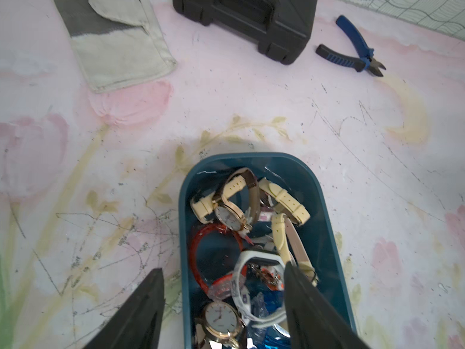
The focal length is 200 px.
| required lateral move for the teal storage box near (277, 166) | right |
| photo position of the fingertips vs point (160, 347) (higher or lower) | higher |
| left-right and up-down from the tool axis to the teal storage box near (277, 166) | right by 6.5 cm, down by 2.4 cm |
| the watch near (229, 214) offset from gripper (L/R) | right by 0.5 cm |
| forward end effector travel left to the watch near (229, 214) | 10.3 cm |
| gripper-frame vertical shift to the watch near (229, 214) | down by 4.9 cm |
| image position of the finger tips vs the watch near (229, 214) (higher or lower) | lower |
